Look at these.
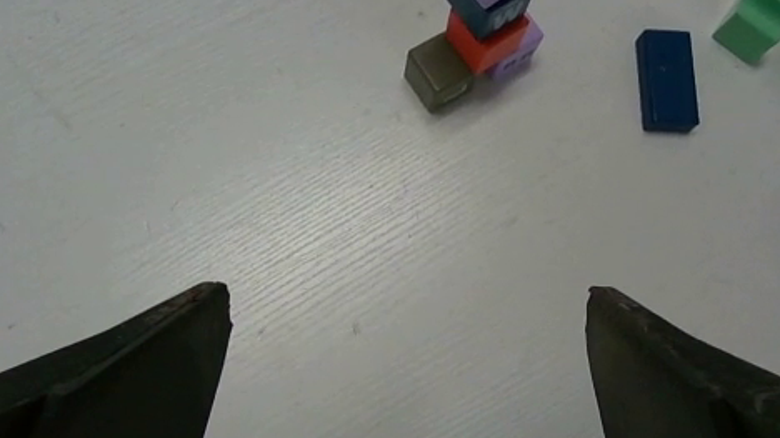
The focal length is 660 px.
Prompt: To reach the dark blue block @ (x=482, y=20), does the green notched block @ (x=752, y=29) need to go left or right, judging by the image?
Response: Left

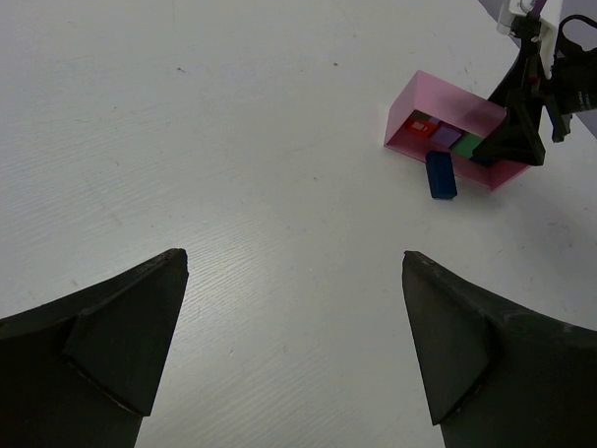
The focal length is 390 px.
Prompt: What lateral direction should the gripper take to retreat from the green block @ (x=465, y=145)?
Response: Left

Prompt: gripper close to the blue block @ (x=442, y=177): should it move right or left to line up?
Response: Right

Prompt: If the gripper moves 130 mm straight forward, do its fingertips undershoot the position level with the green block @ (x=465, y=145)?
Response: Yes

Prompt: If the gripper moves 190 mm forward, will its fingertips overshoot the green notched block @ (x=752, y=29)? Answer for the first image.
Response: No

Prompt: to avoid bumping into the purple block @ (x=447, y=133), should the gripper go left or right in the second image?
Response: Left

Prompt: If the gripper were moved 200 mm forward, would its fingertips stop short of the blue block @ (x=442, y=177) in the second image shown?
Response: Yes

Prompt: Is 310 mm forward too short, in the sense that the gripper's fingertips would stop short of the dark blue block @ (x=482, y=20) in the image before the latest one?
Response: No

